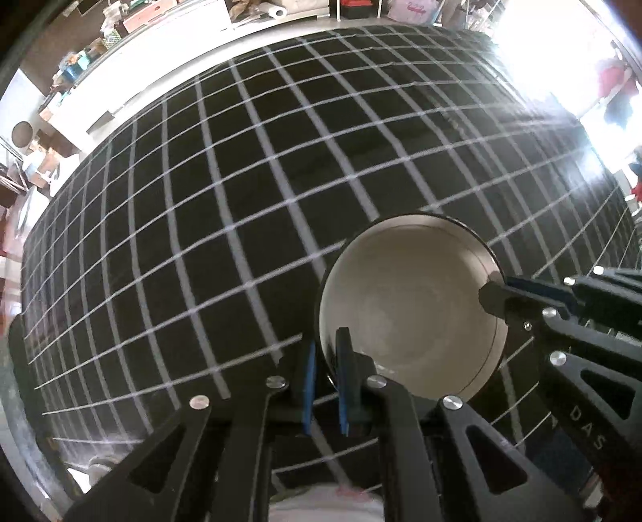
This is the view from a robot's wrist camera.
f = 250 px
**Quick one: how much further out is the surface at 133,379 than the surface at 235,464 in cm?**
Something like 10.8 cm.

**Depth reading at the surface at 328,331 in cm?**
Estimated at 11.4 cm.

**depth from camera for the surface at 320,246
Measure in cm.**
16.6 cm or so.

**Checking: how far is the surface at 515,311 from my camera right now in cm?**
It's roughly 10.0 cm from the lens.

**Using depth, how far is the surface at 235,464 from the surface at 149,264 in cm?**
18.7 cm or so.

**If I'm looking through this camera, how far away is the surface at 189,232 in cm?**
It's 17.2 cm away.

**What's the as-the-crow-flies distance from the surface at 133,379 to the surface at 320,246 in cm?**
I'd say 19.9 cm.

